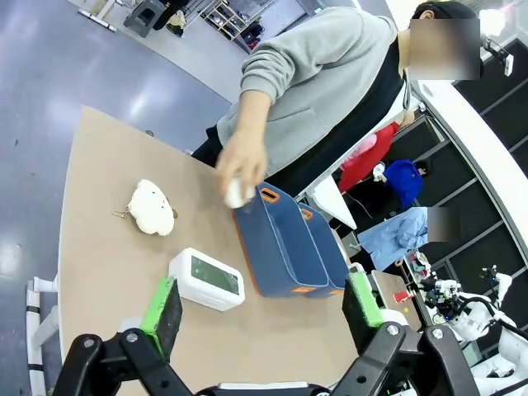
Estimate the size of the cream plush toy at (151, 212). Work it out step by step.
Real size ≈ 9.3 cm
Edge pixels: (136, 189), (167, 235)
Size in the image = √((167 - 136)² + (235 - 189)²) = 55 px
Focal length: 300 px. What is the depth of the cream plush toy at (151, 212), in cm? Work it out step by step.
Distance = focal length × real size / size in the image = 300 × 9.3 / 55 = 50.7 cm
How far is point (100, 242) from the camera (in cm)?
39.6
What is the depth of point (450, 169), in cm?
351.8
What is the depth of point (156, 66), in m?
2.511
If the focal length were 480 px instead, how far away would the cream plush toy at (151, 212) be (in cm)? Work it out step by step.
Distance = focal length × real size / size in the image = 480 × 9.3 / 55 = 81.2 cm
